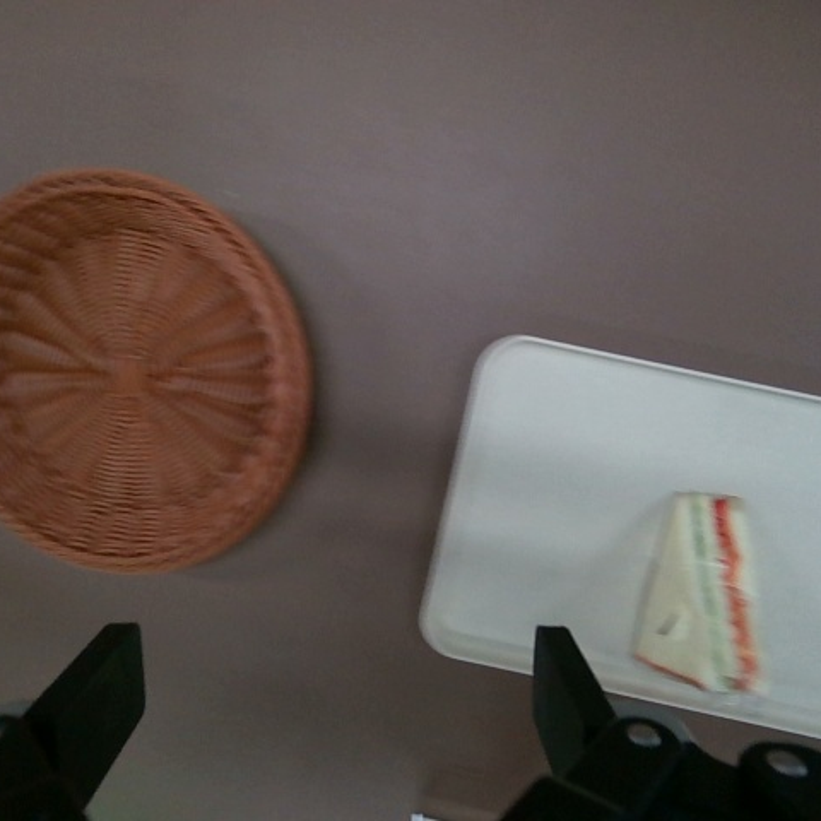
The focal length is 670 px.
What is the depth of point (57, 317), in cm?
51.6
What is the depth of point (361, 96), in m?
0.480
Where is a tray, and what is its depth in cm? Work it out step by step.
Location: (578, 496)
Edge pixels: (657, 702), (728, 379)
Span in the image = √((728 - 657)² + (702 - 379)²) = 331 px
Actual span ≈ 26.6 cm
Depth = focal length × actual span / span in the image = 670 × 26.6 / 331 = 53.8 cm
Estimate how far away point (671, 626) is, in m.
0.487
